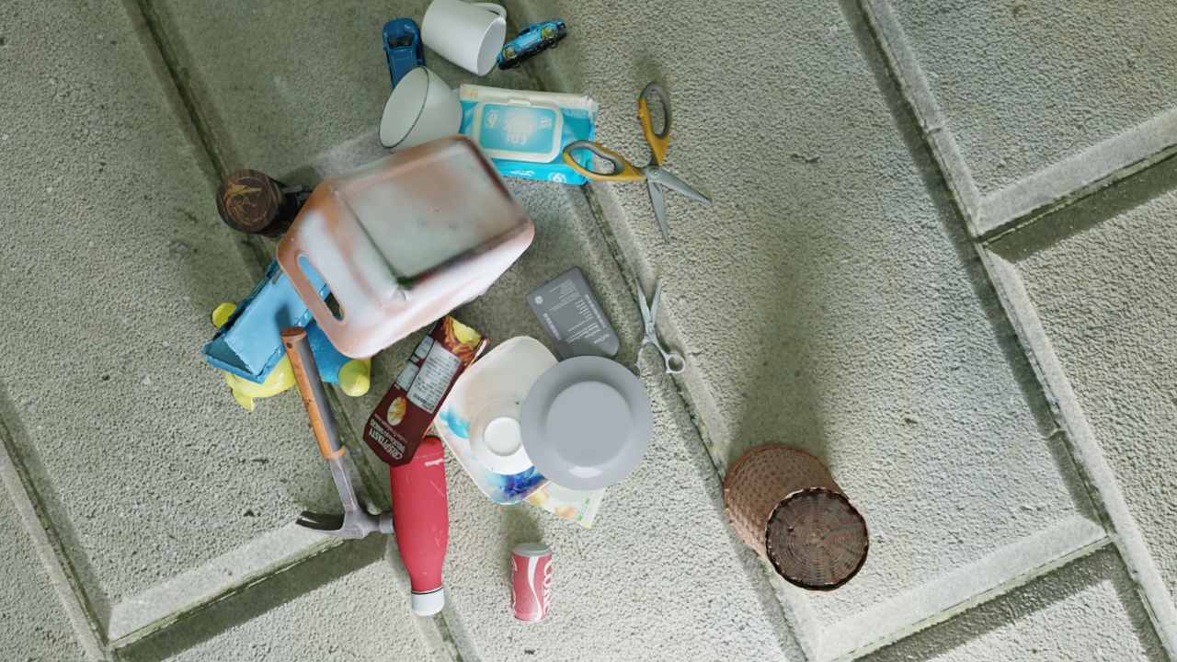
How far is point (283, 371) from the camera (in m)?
1.092
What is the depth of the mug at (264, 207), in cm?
111.9
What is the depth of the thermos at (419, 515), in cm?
113.9
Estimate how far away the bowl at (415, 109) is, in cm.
109.0
